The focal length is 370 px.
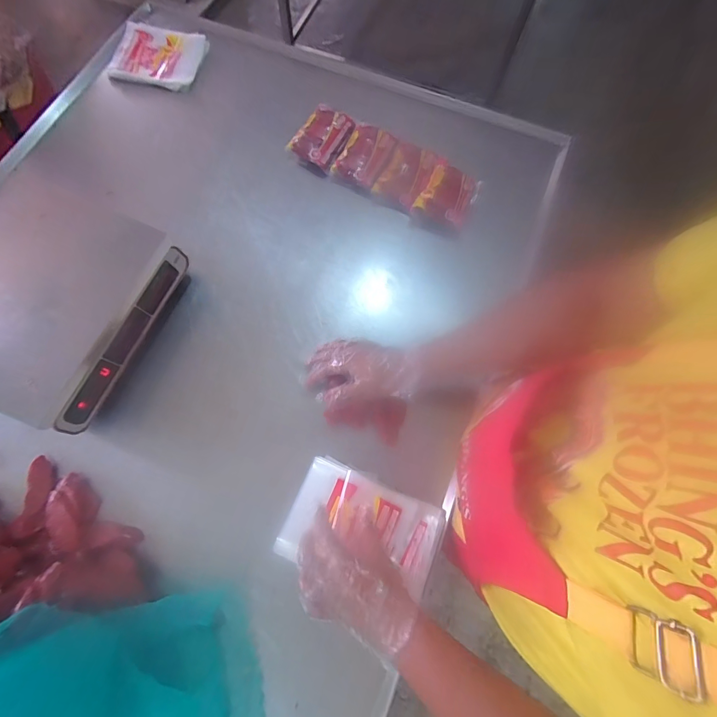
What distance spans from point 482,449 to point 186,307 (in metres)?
0.57

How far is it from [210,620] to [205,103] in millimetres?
1057

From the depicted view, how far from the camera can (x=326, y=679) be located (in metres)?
0.54

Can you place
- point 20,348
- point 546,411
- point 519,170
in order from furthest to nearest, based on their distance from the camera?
point 519,170 > point 20,348 > point 546,411

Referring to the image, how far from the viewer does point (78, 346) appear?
594 mm

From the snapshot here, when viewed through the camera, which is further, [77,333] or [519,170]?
[519,170]

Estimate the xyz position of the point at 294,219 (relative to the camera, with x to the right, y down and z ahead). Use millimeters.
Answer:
(-129, -281, 742)

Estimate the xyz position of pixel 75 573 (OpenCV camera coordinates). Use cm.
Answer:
(-38.0, 28.8, 49.3)

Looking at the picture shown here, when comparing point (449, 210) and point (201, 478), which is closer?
point (201, 478)

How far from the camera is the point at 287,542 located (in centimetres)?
54.8

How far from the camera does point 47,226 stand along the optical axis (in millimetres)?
616

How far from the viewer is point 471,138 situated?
83.6 cm

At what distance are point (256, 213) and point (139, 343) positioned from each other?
1.105ft

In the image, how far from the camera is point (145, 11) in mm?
888

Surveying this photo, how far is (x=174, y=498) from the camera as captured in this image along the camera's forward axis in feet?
1.96

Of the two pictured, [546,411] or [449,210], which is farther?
[449,210]

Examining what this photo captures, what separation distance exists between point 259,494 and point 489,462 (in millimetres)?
414

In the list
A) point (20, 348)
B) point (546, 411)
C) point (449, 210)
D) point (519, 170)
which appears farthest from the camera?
point (519, 170)

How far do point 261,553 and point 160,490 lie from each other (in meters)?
0.19

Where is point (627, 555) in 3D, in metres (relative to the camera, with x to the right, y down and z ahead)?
(0.164, 0.121, 0.225)

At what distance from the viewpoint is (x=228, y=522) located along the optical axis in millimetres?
603

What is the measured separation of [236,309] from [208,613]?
492 mm

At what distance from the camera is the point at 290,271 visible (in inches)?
28.44
